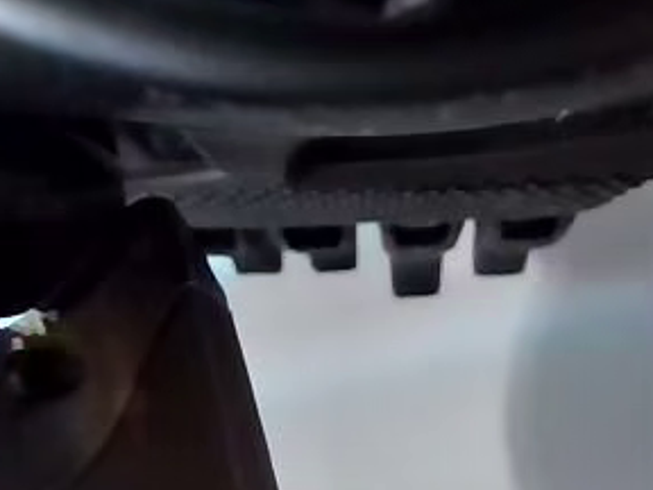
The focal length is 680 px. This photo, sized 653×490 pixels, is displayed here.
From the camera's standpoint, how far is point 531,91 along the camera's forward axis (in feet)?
0.176

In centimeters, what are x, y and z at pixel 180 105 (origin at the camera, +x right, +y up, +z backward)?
(-1.1, 1.0, -5.3)

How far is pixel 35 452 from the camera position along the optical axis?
5.3cm

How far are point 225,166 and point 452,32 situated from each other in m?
0.021

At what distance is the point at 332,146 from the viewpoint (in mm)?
63

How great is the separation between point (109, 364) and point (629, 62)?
46mm

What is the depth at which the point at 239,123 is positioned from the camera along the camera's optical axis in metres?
0.055

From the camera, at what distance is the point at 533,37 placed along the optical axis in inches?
2.08

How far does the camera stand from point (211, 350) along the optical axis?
0.064 metres

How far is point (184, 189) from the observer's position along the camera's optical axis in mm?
64

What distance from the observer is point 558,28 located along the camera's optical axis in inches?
2.06

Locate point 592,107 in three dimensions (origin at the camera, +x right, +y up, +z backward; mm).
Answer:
(21, 11, -57)

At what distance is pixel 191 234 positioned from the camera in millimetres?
67

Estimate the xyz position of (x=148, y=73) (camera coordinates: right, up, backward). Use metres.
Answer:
(-0.013, 0.012, -0.051)
